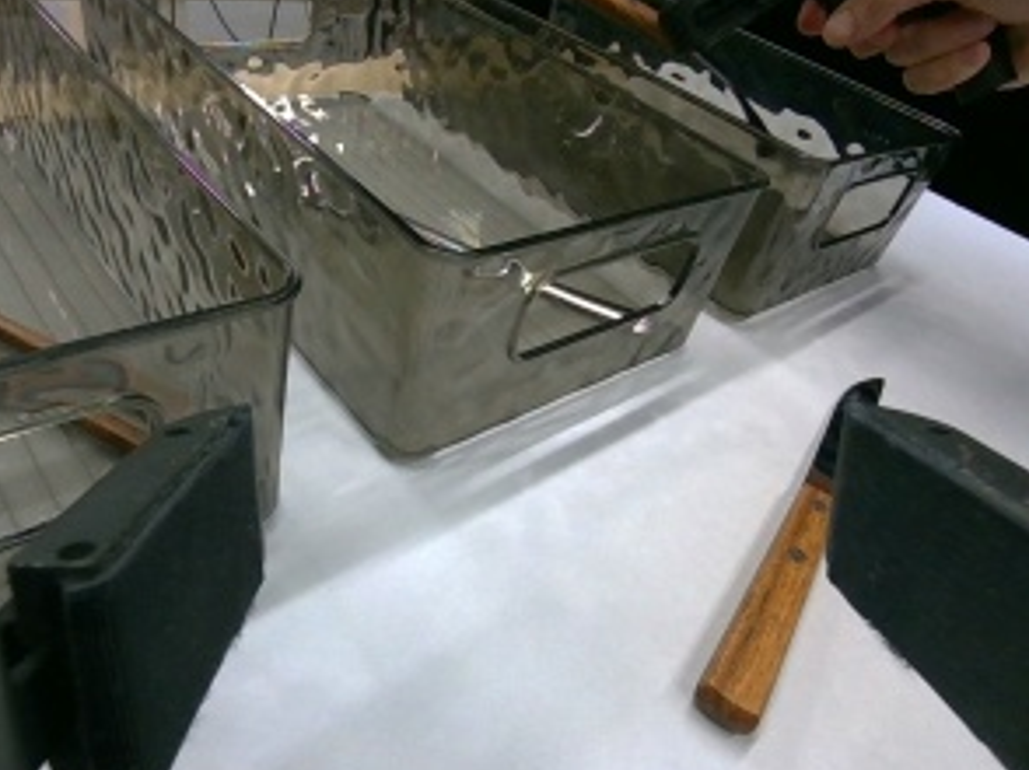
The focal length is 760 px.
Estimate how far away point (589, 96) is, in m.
0.324
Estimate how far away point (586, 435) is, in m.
0.262
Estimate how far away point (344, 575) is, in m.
0.199
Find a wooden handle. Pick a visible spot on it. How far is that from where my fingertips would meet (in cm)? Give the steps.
Where the fingertips would meet: at (550, 443), depth: about 11.4 cm
Wooden handle: at (736, 684), depth: about 18.8 cm
Ahead = object depth - fingertip depth = 18.8 - 11.4 = 7.4 cm
Right of the fingertips: about 5.2 cm
Down from the fingertips: about 6.5 cm
Total distance = sqrt(ahead^2 + right^2 + down^2) = sqrt(7.4^2 + 5.2^2 + 6.5^2) = 11.1 cm
